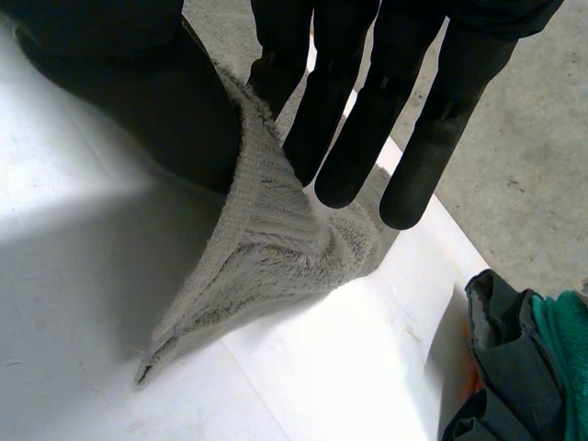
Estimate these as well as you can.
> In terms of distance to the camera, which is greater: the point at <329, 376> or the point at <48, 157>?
The point at <329, 376>.
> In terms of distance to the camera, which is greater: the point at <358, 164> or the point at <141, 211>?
The point at <141, 211>.
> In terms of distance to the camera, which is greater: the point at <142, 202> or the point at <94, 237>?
The point at <142, 202>.
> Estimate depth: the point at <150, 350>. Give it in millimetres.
139 mm.
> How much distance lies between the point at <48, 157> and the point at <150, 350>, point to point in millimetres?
96 mm.
